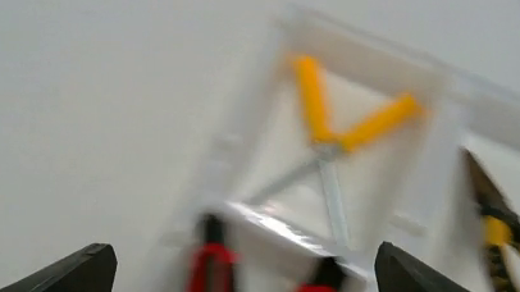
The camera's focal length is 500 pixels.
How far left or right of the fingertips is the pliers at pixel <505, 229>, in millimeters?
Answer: Right 149 mm
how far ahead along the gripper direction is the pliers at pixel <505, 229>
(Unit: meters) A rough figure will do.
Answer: 0.10 m
